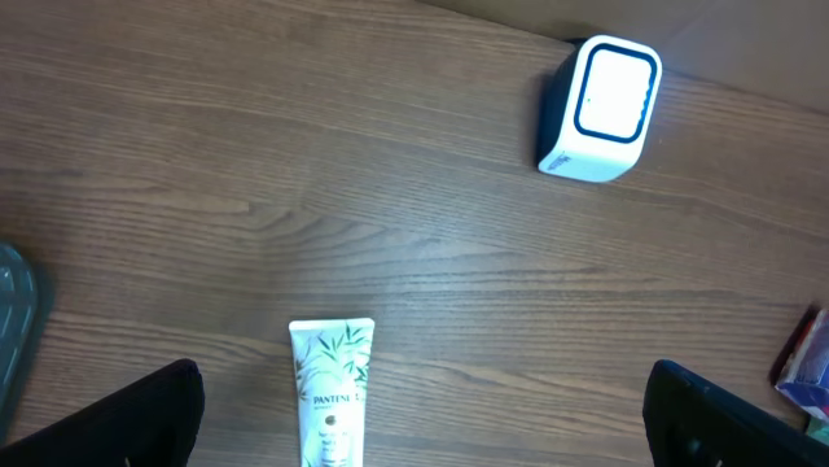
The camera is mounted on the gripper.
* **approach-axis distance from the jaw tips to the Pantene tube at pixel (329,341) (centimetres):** 23.1
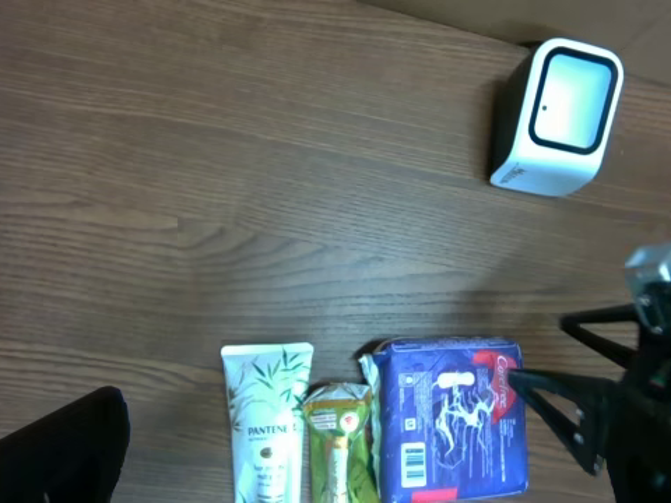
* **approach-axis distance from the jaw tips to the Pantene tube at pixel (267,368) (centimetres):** 22.7
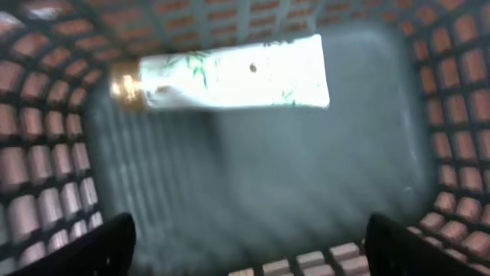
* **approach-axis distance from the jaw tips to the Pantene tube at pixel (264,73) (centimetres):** 17.3
